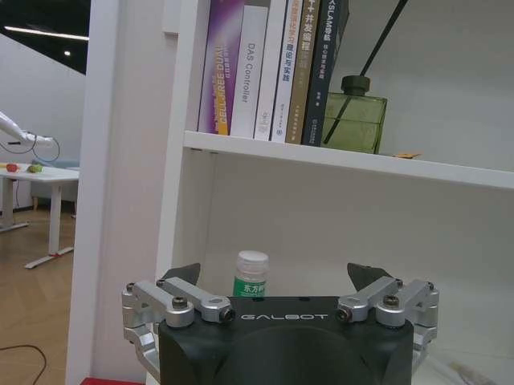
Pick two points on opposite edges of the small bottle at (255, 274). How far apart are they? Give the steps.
True size ≈ 3.8 cm
Endpoints: (236, 272), (266, 276)
Apparent size = √((266 - 236)² + (276 - 272)²) = 30 px
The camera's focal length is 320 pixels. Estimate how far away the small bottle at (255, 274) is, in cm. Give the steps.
Distance = focal length × true size / apparent size = 320 × 3.8 / 30 = 40.5 cm
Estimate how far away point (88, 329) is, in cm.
63.9
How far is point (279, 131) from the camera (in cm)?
40.5
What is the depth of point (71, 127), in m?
4.33
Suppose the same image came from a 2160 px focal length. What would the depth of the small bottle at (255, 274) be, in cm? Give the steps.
Distance = focal length × true size / apparent size = 2160 × 3.8 / 30 = 273.6 cm
